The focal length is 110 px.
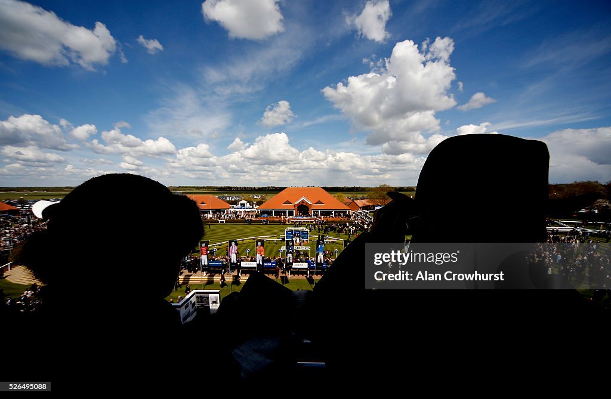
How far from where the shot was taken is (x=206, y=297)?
10.8 metres

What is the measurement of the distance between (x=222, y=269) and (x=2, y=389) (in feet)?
85.8

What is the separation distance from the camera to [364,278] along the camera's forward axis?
1.05 meters

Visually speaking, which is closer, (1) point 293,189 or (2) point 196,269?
(2) point 196,269

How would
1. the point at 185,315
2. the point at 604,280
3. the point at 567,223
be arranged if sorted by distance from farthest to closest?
the point at 567,223 → the point at 604,280 → the point at 185,315

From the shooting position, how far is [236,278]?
63.3 feet

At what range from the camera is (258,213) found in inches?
2346

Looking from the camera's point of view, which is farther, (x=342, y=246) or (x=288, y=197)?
(x=288, y=197)

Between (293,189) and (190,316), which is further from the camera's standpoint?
(293,189)

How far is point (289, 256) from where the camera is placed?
22906 millimetres

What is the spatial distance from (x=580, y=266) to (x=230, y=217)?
93606 millimetres

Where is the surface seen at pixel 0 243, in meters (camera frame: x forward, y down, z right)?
(26.94, 10.67, -73.60)

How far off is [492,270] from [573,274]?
1857 inches

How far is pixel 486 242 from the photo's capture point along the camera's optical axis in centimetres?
53

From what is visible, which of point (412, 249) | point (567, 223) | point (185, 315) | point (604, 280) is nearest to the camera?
point (412, 249)

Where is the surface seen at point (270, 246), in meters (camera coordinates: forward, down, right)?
(31.17, 13.18, -9.76)

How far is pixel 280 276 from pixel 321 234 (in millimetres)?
20426

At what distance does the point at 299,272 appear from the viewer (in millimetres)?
21141

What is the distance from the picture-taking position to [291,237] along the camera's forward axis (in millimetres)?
26188

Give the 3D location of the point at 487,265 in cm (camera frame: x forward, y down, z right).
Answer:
(51, 30, 83)

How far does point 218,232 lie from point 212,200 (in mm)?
33059

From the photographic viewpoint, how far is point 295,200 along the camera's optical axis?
6012cm

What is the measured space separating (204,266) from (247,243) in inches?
505
